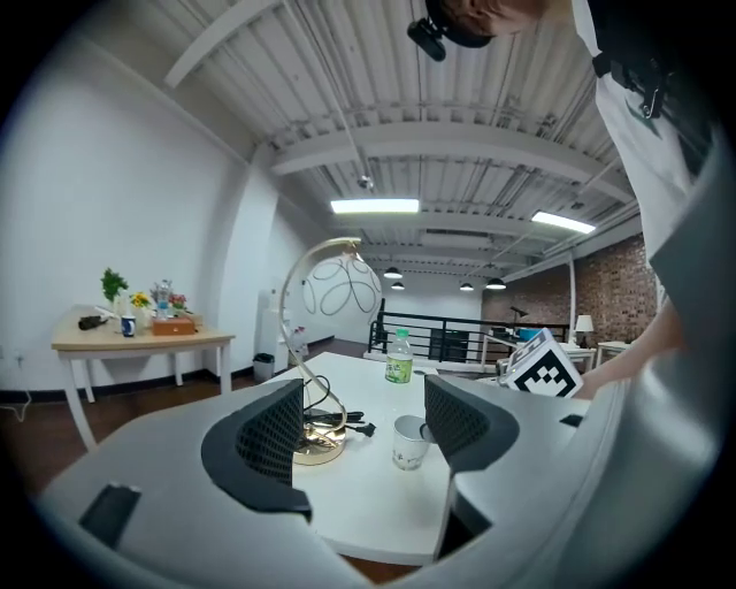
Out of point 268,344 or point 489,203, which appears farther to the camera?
point 489,203

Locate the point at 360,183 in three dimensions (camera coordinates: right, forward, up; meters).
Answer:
(-0.051, 1.920, 1.307)

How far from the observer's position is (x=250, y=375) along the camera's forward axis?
1.830m

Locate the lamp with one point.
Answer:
(342, 287)

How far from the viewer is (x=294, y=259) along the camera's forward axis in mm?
3109

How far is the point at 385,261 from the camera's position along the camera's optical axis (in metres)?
5.348

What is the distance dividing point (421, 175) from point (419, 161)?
0.287 m

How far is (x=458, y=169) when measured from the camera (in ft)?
6.547

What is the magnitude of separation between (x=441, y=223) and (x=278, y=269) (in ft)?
10.475

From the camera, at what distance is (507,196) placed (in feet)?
7.248

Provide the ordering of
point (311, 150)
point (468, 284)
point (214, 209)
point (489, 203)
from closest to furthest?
point (214, 209) < point (311, 150) < point (489, 203) < point (468, 284)

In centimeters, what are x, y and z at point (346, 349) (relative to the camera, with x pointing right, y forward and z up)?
(-45.3, 420.8, -148.1)

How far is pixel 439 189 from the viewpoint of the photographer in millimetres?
2524

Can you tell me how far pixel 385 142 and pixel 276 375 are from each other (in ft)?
10.170

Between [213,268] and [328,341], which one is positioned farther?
[328,341]

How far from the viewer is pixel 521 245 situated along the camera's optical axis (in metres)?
3.353

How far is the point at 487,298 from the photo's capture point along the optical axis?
4615mm

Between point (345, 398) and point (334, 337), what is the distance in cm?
492.3
